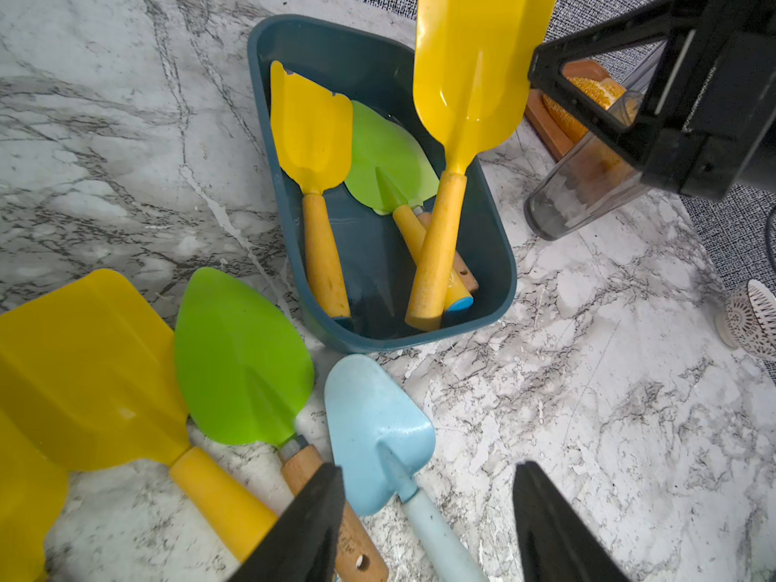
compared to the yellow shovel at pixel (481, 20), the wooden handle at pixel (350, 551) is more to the left in this shot.
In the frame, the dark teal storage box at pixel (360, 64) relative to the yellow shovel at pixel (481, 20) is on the left.
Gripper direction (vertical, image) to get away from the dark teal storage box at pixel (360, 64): down.
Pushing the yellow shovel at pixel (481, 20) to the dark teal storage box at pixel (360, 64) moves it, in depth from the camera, farther
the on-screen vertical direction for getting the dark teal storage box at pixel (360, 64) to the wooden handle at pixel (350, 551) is down
